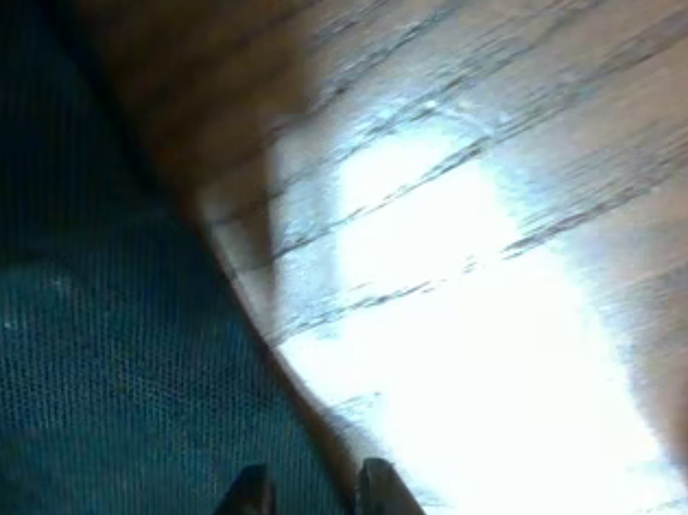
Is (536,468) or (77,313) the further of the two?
(536,468)

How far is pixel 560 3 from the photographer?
7.8 cm

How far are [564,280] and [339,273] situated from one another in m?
0.032

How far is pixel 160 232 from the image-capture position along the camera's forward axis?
0.295ft

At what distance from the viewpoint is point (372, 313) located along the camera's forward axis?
10.3 centimetres

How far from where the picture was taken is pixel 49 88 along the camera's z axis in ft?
0.253

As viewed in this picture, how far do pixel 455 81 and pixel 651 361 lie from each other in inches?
2.38

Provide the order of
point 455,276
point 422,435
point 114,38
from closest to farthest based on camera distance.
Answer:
1. point 114,38
2. point 455,276
3. point 422,435

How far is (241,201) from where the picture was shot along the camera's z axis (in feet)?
0.295

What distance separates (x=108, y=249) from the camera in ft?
0.293

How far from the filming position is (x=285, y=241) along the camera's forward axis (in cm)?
9.4

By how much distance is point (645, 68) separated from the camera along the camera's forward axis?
84mm

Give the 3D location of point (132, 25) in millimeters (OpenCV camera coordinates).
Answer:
(-23, -25, 76)

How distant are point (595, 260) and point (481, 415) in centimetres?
3.4

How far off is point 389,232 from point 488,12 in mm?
30

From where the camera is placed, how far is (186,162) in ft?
0.283

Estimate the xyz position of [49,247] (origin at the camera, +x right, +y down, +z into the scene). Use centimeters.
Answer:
(-3.7, -0.1, 8.7)

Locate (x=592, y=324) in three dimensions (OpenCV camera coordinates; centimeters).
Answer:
(3.7, 1.0, 10.8)

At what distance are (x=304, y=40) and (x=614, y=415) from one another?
8.4cm

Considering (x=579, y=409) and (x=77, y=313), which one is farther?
(x=579, y=409)

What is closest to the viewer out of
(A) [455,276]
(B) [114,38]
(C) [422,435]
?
(B) [114,38]

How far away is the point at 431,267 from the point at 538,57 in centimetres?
3.1

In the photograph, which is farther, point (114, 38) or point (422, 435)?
point (422, 435)
